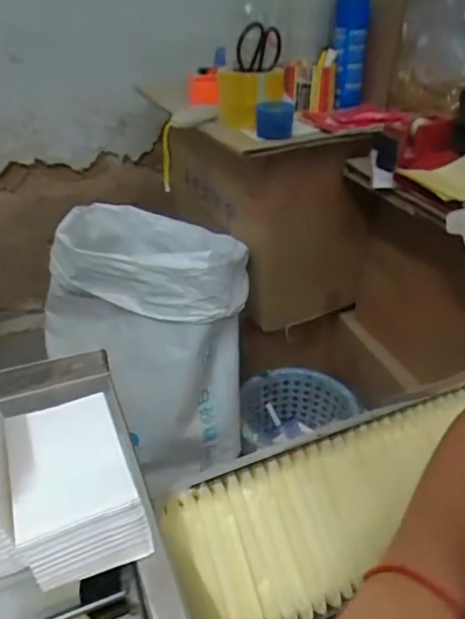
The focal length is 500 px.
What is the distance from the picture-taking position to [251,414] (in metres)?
1.187

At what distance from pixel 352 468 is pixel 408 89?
0.828 meters

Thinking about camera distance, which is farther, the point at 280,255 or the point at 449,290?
the point at 280,255

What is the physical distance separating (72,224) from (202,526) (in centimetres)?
76.9

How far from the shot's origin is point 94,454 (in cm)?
32.0

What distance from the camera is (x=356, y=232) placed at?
99.6cm

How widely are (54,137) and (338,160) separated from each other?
837 mm

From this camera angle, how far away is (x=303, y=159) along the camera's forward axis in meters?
0.838

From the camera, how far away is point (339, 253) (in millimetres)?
1061

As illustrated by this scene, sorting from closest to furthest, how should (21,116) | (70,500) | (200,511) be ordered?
(70,500) < (200,511) < (21,116)

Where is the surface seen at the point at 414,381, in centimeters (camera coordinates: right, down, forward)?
(36.3, 14.4, 99.0)

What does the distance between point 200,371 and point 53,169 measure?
0.885 meters

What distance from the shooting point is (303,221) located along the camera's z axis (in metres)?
0.971

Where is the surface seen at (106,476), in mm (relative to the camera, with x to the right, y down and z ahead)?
(-77, 102, 305)

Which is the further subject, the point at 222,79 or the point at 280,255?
the point at 280,255

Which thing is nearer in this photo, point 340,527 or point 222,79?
point 340,527

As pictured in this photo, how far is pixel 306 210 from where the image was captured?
0.950 meters

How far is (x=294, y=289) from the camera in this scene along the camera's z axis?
3.546 ft

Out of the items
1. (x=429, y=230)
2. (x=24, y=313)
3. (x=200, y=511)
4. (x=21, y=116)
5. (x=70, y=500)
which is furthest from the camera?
(x=24, y=313)

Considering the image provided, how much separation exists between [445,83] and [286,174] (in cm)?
38.8

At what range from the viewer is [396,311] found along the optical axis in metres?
1.034

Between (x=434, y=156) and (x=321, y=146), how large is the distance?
0.184 meters

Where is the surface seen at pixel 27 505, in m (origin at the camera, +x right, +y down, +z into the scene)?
(-0.118, 0.113, 0.288)
